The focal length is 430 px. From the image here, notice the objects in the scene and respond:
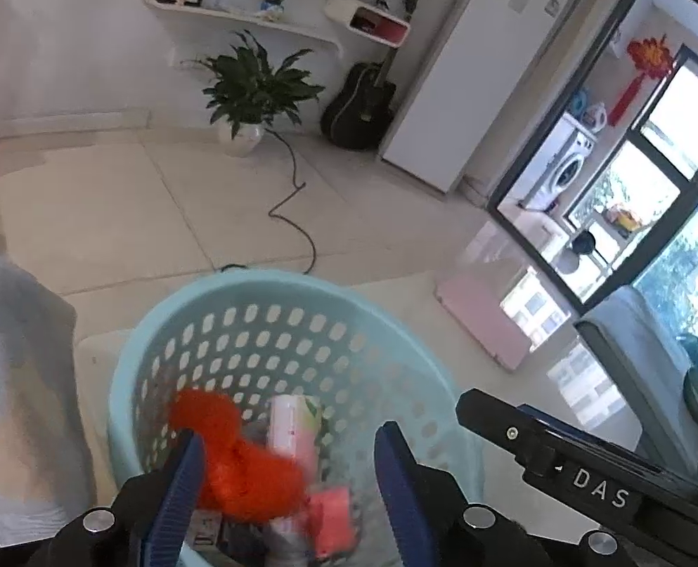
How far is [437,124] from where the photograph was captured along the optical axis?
2.179m

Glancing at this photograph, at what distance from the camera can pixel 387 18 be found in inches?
69.46

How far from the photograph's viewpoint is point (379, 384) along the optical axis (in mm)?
378

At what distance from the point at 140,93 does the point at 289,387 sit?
161.7cm

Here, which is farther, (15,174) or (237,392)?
(15,174)

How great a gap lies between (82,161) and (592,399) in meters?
1.784

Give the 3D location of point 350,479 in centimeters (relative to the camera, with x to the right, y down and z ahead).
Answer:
(0.5, 19.3, 39.8)

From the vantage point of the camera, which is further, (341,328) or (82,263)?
(82,263)

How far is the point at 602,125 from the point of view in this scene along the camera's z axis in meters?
2.947

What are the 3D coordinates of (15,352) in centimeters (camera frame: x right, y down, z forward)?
(-12.9, 2.4, 13.0)

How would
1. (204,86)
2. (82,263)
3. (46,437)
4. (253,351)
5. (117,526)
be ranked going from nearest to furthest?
1. (117,526)
2. (46,437)
3. (253,351)
4. (82,263)
5. (204,86)

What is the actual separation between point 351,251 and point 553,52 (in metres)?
1.718

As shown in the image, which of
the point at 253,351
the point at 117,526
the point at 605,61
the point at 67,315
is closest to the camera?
the point at 117,526

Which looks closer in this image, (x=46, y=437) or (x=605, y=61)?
(x=46, y=437)

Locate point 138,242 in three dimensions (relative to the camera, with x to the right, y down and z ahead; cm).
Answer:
(-61.1, -13.1, 116.4)

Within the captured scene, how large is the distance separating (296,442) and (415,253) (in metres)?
1.553

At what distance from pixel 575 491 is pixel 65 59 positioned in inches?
70.11

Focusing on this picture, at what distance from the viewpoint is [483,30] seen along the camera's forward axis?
1.831 m

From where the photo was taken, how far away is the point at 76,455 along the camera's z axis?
0.128 meters

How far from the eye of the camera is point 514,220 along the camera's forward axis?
2.804 m

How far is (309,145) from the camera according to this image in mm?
2157

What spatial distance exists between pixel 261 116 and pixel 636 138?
9.886 ft

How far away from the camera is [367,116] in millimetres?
2226
